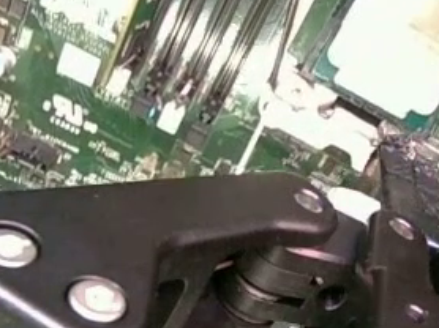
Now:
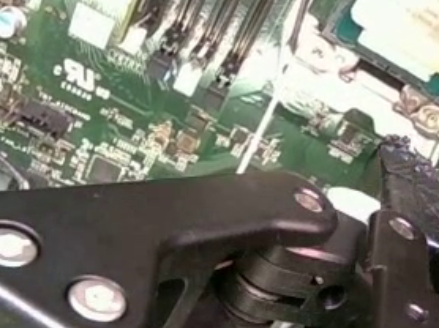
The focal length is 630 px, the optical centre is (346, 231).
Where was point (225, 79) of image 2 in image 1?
[207, 116]
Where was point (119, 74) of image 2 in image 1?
[106, 110]
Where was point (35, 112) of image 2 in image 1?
[25, 147]
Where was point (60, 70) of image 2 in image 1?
[49, 105]
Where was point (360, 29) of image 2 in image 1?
[336, 69]
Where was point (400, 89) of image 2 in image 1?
[377, 125]
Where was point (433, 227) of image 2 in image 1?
on the gripper
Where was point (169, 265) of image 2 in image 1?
on the gripper
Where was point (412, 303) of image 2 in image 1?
on the gripper
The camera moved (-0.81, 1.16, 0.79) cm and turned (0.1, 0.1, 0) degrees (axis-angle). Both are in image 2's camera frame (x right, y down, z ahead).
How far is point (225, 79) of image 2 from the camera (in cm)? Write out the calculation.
In image 1: (207, 116)
Lens distortion: small
Without the rotation = (207, 116) rotated by (-0.1, -0.1, 0) degrees = (206, 117)
Parallax in y = 117 - 79 = 38 px
Pixels from centre = 117 - 231 = -114 px
Depth = (focal length · move down - pixels from centre · move ahead) / parallax = (630 · 1.16 - (-114) · 0.79) / 38 = (730.8 - (-90.06)) / 38 = 820.86 / 38 = 21.6 cm
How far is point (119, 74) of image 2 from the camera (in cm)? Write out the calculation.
In image 1: (106, 110)
Lens distortion: small
Without the rotation = (106, 110) rotated by (-0.1, -0.1, 0) degrees = (105, 111)
Parallax in y = 111 - 74 = 37 px
Pixels from centre = 111 - 231 = -120 px
Depth = (focal length · move down - pixels from centre · move ahead) / parallax = (630 · 1.16 - (-120) · 0.79) / 37 = (730.8 - (-94.8)) / 37 = 825.6 / 37 = 22.3 cm
